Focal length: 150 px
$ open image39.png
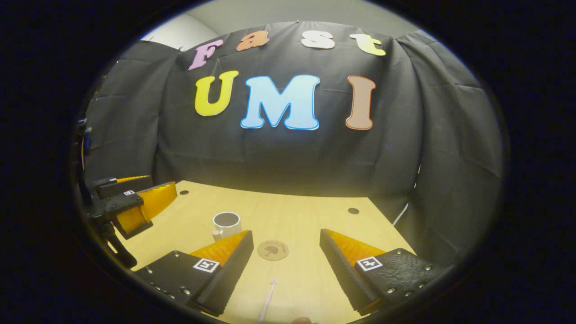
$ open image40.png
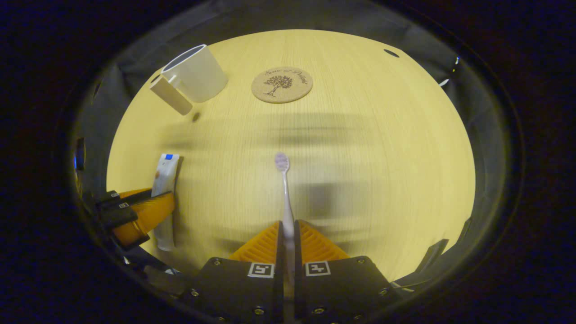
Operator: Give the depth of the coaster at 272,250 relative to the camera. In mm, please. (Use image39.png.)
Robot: I'd estimate 354 mm.
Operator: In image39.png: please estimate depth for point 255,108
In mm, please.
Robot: Looks like 628 mm.
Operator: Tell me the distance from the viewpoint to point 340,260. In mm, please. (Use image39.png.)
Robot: 83 mm.
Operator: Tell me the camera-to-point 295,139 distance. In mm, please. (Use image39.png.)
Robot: I'd say 646 mm.
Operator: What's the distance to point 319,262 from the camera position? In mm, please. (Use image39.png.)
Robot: Approximately 310 mm.
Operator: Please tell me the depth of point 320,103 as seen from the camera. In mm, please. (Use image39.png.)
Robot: 596 mm, roughly.
